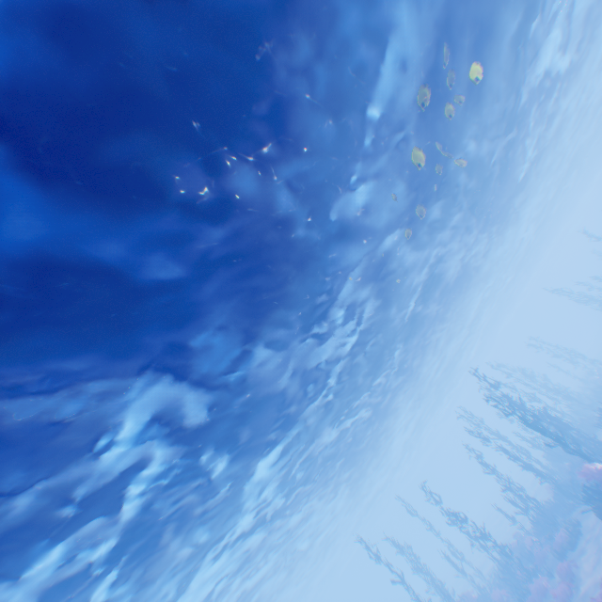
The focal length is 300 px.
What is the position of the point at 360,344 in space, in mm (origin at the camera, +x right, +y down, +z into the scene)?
(3315, 2427, 16703)

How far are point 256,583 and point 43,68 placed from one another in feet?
110

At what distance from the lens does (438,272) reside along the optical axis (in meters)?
20.1

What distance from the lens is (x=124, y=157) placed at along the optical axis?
5.42m

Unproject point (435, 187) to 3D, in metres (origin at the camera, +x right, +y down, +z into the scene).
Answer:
(6.30, -5.32, 14.14)

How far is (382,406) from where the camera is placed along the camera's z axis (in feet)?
86.3

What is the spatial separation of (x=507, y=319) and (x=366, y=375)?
201 feet

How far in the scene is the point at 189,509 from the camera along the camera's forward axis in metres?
12.4

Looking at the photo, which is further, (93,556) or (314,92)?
(93,556)

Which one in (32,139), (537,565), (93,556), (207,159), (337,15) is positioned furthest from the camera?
(537,565)

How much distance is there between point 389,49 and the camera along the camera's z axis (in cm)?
845

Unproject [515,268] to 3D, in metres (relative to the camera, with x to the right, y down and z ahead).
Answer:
(29.57, -4.46, 41.41)

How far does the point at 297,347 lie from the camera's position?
1237 cm

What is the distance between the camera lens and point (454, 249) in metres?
20.2

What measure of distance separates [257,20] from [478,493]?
274 ft

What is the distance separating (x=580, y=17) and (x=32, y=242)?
89.8 ft

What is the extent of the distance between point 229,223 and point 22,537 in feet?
31.1

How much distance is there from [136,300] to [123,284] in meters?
0.50

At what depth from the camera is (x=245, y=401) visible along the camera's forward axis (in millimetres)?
11602

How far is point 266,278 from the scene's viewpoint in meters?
9.30

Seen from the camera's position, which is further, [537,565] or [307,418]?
[537,565]

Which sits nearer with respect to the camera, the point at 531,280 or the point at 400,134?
the point at 400,134

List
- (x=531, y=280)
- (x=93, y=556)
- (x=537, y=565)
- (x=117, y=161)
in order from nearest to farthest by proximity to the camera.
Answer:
(x=117, y=161)
(x=93, y=556)
(x=537, y=565)
(x=531, y=280)
